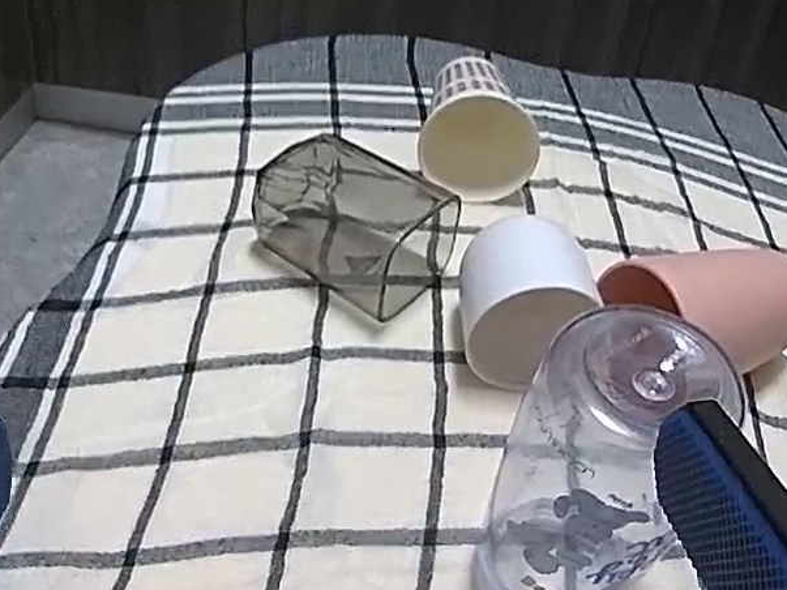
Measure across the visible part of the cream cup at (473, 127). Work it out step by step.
Physical size ≈ 7.2 cm
Opposite edges: (429, 113), (539, 148)
Apparent size = √((539 - 429)² + (148 - 113)²) = 115 px
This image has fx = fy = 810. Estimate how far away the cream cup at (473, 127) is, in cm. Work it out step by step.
Depth = focal length × physical size / apparent size = 810 × 7.2 / 115 = 50.7 cm
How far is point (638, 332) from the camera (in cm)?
23.6
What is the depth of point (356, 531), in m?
0.309
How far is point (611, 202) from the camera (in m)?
0.508
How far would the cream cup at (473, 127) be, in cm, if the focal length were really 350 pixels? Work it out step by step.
Depth = focal length × physical size / apparent size = 350 × 7.2 / 115 = 21.9 cm
